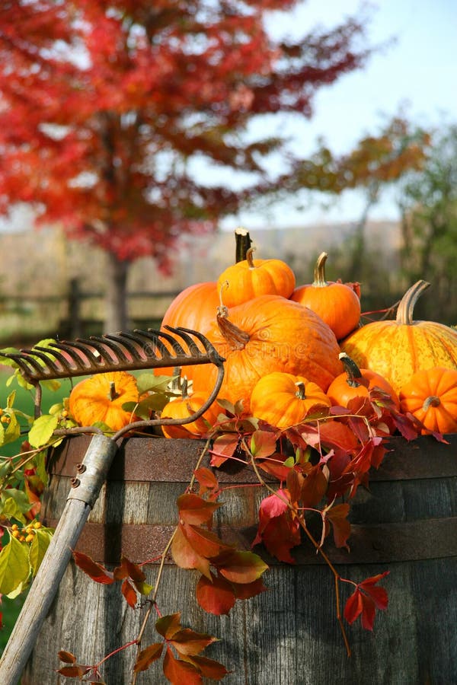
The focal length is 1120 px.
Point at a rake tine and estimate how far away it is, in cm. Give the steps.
Position in the image: (159, 344)
Opposite edges: (134, 330), (184, 354)
Span in pixels = sqrt((184 - 134)**2 + (354 - 330)**2) = 55 px
Real span ~ 7.6 cm
Depth = focal length * real span / span in pixels = 1120 * 7.6 / 55 = 154.8 cm
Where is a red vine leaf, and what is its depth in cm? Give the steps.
Position in the image: (366, 601)
Opposite edges: (353, 622), (385, 571)
Span in pixels = sqrt((385 - 353)**2 + (622 - 571)**2) = 60 px
Real span ~ 7.8 cm
Depth = focal length * real span / span in pixels = 1120 * 7.8 / 60 = 145.6 cm
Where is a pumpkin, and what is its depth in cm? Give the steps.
Position in the image: (267, 347)
Opposite edges: (186, 368), (334, 336)
Span in pixels = sqrt((334 - 186)**2 + (368 - 336)**2) = 151 px
Real span ~ 23.0 cm
Depth = focal length * real span / span in pixels = 1120 * 23.0 / 151 = 170.6 cm
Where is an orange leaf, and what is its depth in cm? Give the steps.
Position in the image: (187, 554)
Opposite edges: (173, 537), (208, 577)
Span in pixels = sqrt((208 - 173)**2 + (577 - 537)**2) = 53 px
Real span ~ 6.6 cm
Depth = focal length * real span / span in pixels = 1120 * 6.6 / 53 = 139.5 cm
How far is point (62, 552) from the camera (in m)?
1.469
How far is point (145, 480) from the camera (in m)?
1.509
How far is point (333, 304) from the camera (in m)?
1.854
